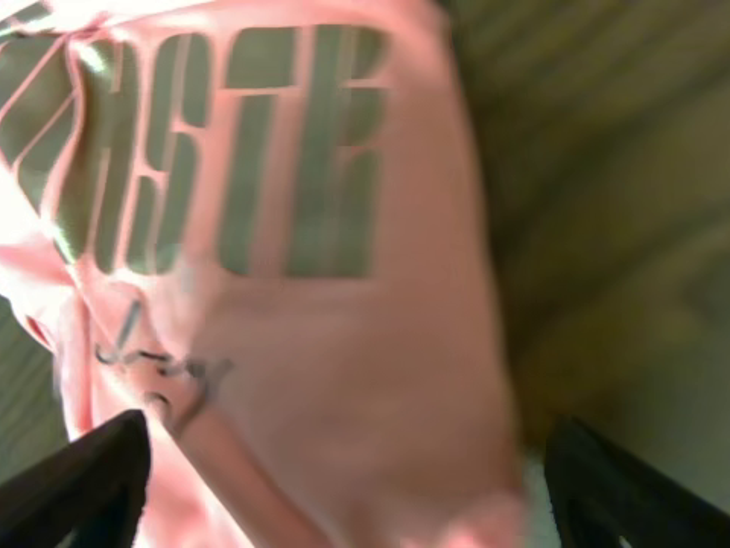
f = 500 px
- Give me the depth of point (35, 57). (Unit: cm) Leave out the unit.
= 12.5
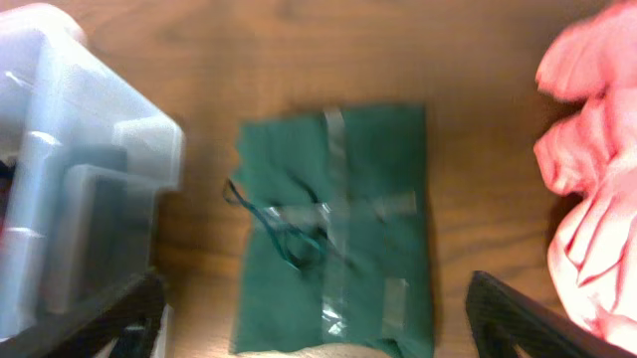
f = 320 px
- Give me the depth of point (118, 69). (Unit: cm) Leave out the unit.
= 35.8
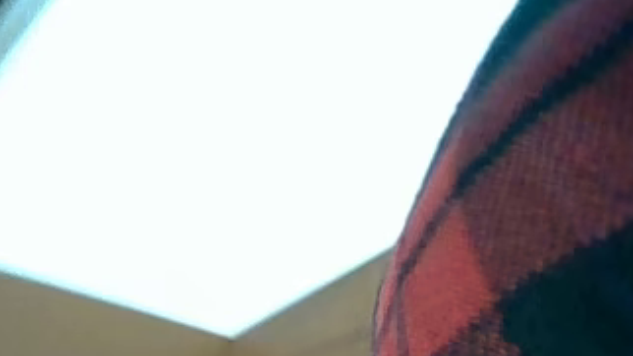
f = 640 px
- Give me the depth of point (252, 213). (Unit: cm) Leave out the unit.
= 61.1
